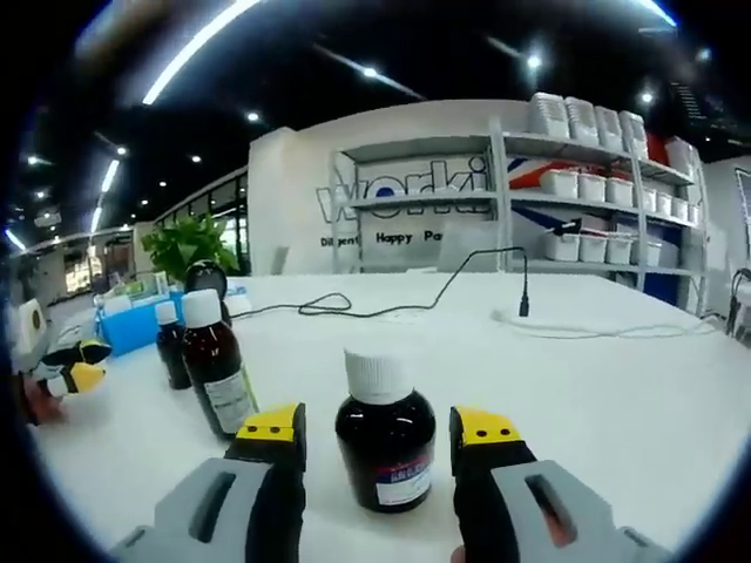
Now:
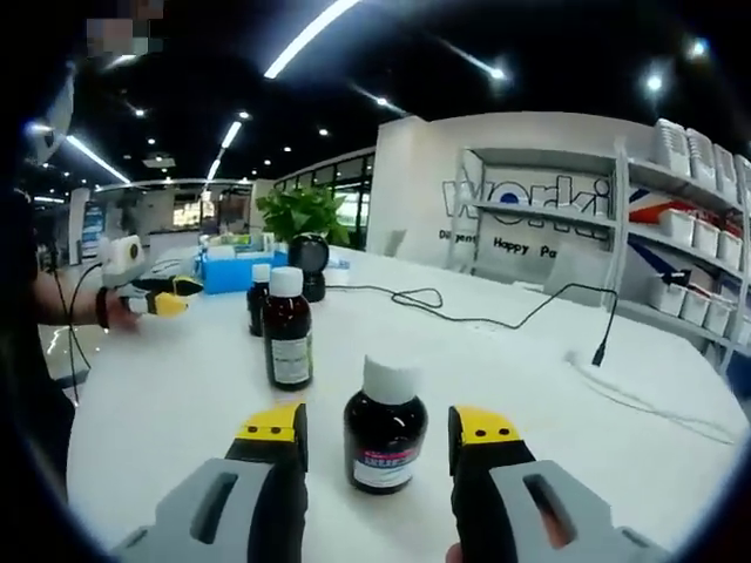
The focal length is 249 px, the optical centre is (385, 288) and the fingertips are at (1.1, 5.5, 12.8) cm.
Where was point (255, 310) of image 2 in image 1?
[172, 357]
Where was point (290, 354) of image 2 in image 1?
[229, 395]
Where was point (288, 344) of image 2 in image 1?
[223, 384]
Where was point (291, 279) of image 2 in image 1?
[208, 303]
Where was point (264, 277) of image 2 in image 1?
[170, 317]
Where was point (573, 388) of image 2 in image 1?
[510, 341]
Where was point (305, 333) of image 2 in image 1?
[238, 365]
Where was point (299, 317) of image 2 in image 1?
[226, 348]
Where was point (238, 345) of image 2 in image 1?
[166, 405]
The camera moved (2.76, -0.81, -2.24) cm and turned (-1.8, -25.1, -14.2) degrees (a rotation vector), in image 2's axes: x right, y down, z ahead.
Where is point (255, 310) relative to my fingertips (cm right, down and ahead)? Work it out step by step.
Same point in image 1: (172, 357)
Lens distortion: too large to triangulate
Depth ≈ 30.8 cm
Right of the camera ≈ -17.9 cm
Down from the camera ≈ 3.0 cm
Offset = (right, down, depth) − fingertips = (-17.9, 3.0, 30.8) − (1.1, 5.5, 12.8) = (-19.0, -2.5, 18.0) cm
If I closed now, would that point be between the fingertips? no
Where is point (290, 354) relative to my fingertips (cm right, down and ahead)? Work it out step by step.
Same point in image 1: (229, 395)
Lens distortion: too large to triangulate
Depth ≈ 20.1 cm
Right of the camera ≈ -8.3 cm
Down from the camera ≈ 5.8 cm
Offset = (right, down, depth) − fingertips = (-8.3, 5.8, 20.1) − (1.1, 5.5, 12.8) = (-9.4, 0.3, 7.3) cm
If I closed now, would that point be between the fingertips? no
